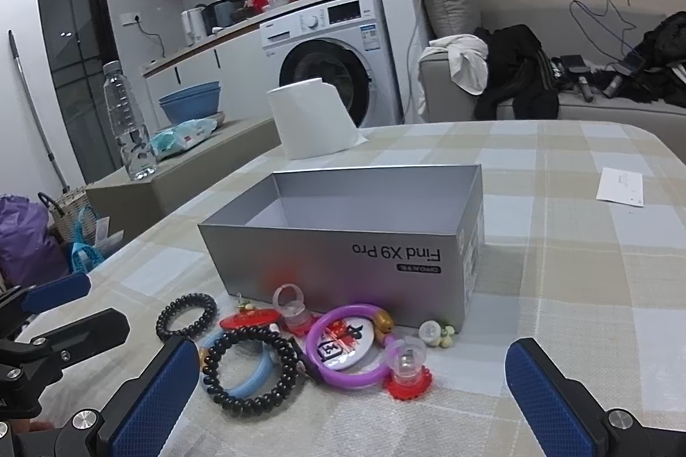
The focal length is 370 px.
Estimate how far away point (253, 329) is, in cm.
19.3
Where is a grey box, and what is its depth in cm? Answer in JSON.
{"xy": [391, 238], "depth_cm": 18.1}
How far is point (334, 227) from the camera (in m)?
0.320
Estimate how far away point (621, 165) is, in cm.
33.8
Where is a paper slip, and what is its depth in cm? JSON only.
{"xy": [622, 187], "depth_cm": 29.5}
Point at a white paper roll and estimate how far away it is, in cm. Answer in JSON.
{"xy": [312, 120], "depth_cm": 55.4}
